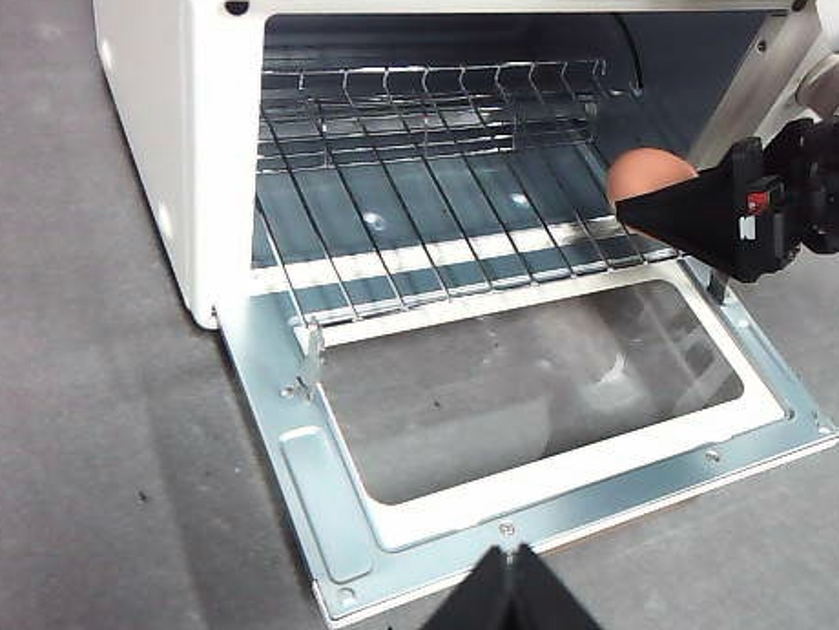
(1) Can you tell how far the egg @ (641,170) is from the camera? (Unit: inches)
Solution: 17.2 in
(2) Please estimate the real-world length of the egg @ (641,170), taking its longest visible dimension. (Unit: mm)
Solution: 41 mm
